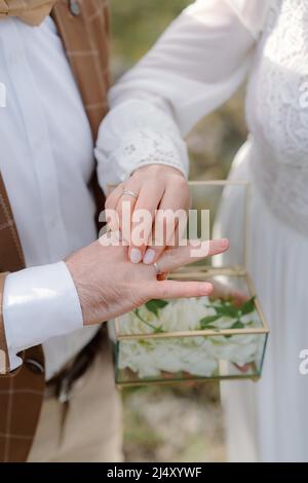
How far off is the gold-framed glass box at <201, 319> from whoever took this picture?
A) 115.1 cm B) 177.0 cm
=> A
